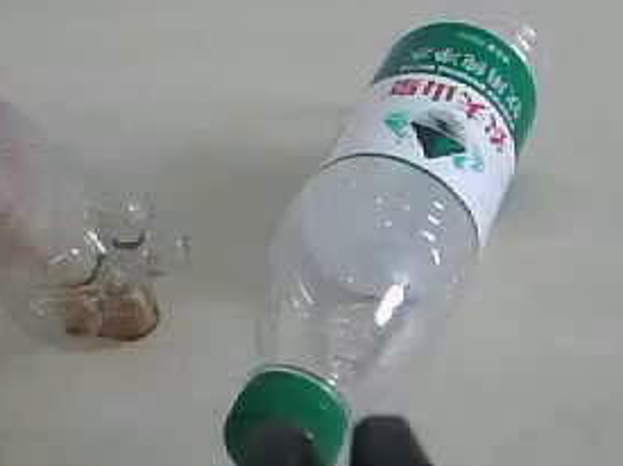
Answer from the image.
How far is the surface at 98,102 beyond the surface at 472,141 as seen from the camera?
155 mm.
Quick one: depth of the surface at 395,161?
360 mm.
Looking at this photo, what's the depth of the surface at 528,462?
337 mm.
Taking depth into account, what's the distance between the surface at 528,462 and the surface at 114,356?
148 mm.
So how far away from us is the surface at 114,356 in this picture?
394 mm.
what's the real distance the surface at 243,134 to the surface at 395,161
148 mm.
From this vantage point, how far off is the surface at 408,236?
352 mm.
